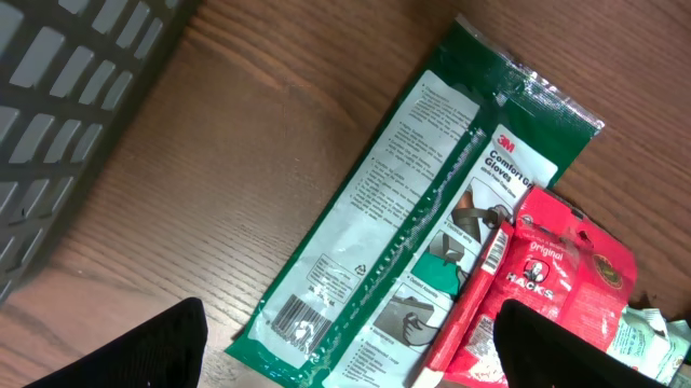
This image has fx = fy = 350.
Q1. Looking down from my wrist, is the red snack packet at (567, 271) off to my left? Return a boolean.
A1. False

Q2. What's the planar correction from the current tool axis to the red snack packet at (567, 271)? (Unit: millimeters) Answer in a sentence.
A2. The in-plane displacement from the gripper axis to the red snack packet at (567, 271) amounts to 157 mm to the right and 86 mm down.

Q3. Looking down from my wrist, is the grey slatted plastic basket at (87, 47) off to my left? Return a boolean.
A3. True

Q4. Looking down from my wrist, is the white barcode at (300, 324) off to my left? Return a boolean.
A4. True

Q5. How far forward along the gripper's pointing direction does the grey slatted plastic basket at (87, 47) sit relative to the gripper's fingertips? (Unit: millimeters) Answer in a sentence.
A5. Depth-wise, along the approach, the grey slatted plastic basket at (87, 47) lies in front of the fingers by 104 mm.

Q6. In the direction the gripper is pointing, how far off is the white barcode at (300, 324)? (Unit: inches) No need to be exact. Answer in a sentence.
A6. The forward distance from the fingertips along the gripper's axis to the white barcode at (300, 324) is 5 in.

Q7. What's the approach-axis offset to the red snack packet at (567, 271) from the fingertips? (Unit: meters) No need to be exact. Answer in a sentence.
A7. In the gripper's forward direction, the gap from the tips to the red snack packet at (567, 271) measures 0.13 m.

